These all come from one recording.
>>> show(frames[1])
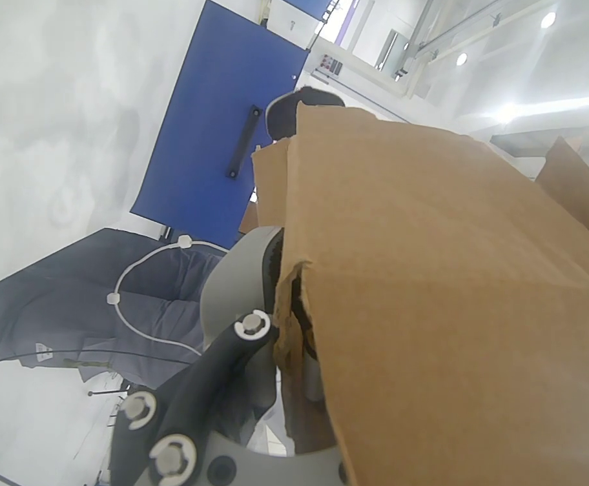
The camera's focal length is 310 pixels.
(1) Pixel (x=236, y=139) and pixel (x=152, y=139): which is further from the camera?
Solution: It would be pixel (x=236, y=139).
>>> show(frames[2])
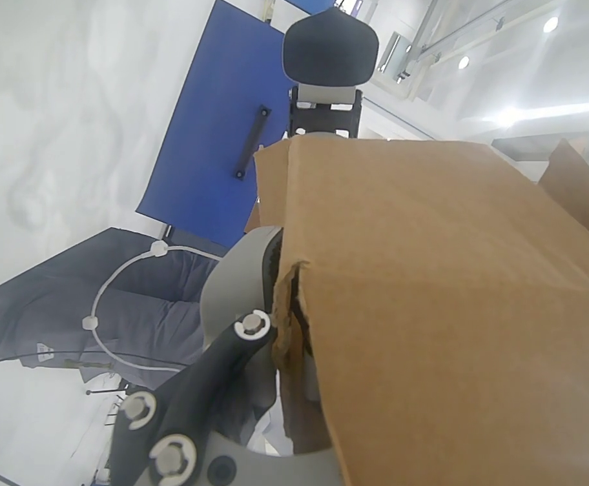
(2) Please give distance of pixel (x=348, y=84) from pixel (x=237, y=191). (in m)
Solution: That's roughly 0.421 m.
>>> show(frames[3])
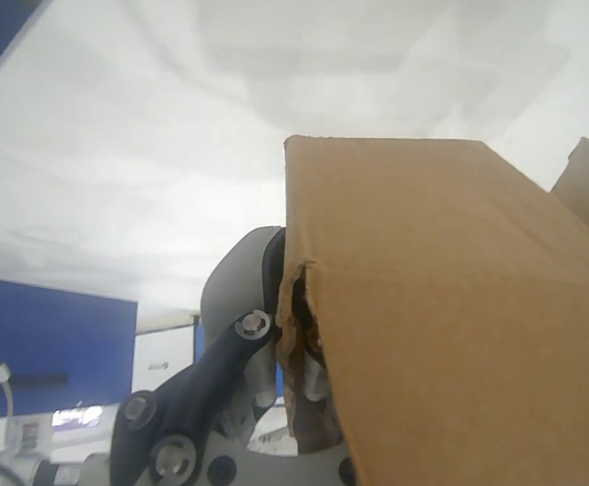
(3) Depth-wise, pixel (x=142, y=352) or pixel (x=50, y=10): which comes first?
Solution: That's pixel (x=50, y=10).
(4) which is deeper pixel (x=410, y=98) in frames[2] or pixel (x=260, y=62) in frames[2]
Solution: I think pixel (x=410, y=98) in frames[2].
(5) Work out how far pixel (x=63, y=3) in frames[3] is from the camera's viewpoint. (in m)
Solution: The camera is 0.107 m from pixel (x=63, y=3) in frames[3].
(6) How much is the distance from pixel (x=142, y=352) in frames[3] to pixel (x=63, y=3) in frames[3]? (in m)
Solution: Close to 5.299 m.
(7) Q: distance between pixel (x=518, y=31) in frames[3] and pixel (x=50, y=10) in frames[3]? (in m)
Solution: Close to 0.188 m.
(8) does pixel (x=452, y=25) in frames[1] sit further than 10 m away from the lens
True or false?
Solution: false
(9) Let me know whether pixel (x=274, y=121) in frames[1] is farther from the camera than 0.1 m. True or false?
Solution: true
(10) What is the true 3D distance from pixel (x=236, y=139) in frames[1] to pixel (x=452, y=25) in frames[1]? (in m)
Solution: Looks like 7.775 m.
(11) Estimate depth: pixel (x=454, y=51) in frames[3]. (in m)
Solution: Approximately 0.139 m.
